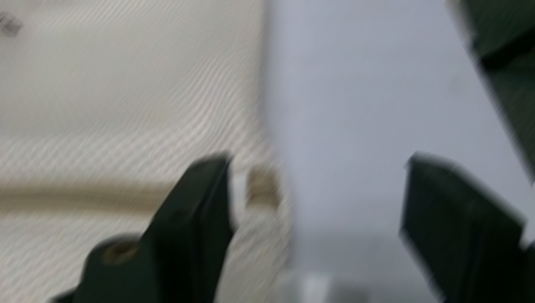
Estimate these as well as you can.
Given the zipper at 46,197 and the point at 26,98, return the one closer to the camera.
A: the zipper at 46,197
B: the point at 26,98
A
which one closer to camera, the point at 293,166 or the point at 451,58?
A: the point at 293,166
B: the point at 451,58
A
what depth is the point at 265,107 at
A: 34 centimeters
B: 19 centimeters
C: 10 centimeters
B
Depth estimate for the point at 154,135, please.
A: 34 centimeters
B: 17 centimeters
B
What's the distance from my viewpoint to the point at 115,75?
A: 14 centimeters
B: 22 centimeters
B
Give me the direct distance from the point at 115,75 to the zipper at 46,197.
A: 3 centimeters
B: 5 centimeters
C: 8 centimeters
C
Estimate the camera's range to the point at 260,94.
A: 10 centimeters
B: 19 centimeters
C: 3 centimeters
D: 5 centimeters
B
